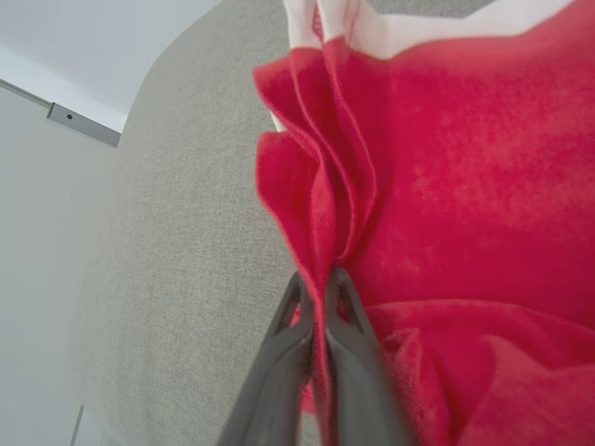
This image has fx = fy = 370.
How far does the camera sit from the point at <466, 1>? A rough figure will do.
164 millimetres
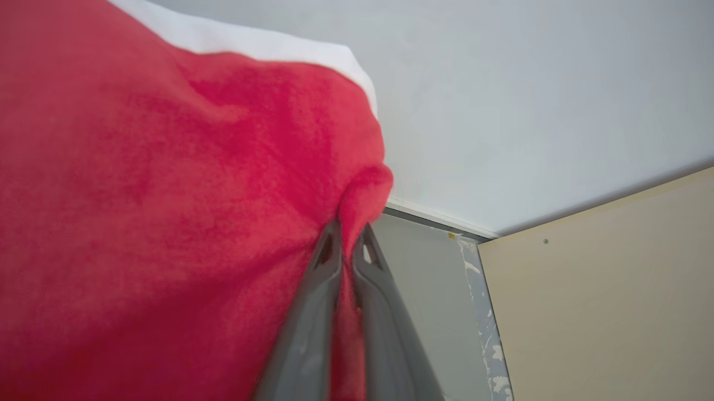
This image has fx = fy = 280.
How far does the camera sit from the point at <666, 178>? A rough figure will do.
431 millimetres
